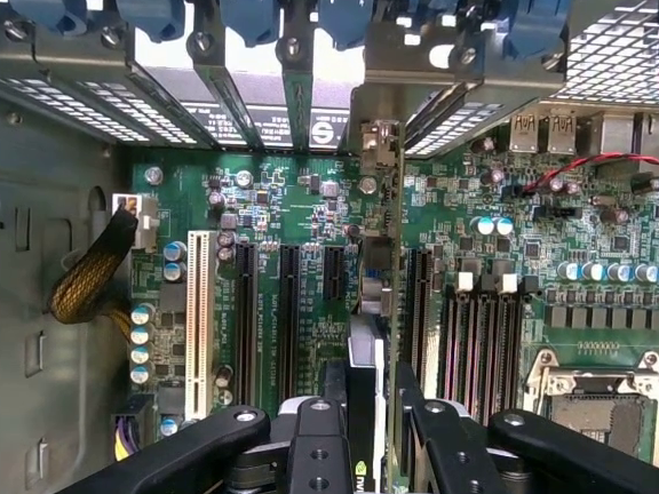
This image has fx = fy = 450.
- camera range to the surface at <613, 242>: 0.224 m
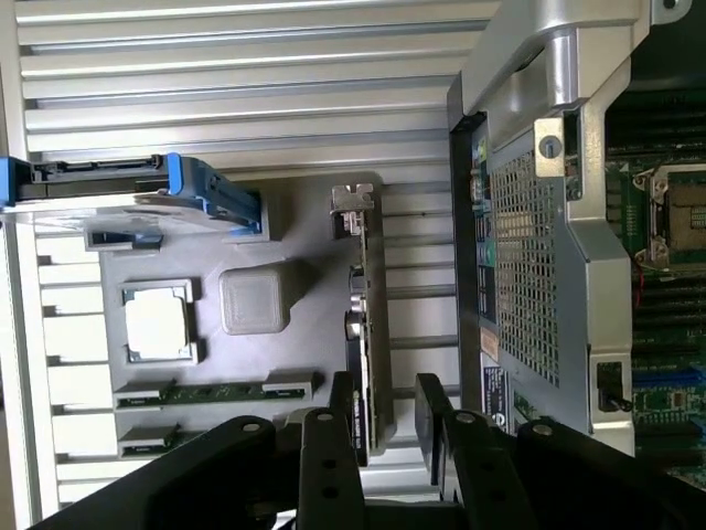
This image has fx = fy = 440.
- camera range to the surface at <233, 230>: 0.301 m
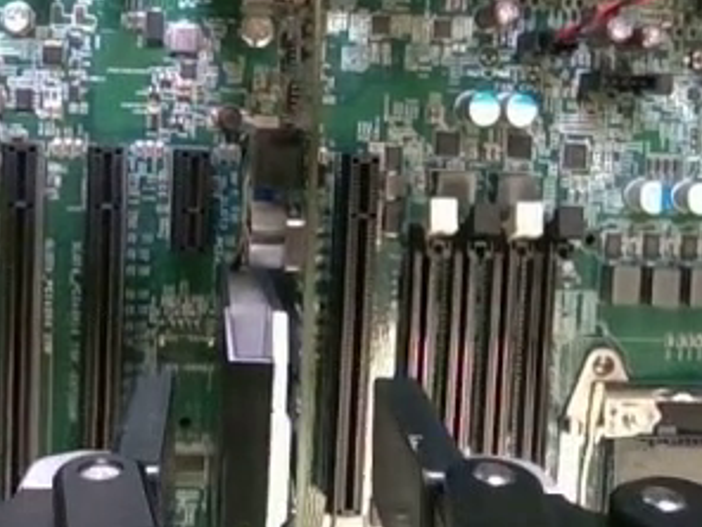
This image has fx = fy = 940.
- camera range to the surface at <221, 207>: 0.231 m
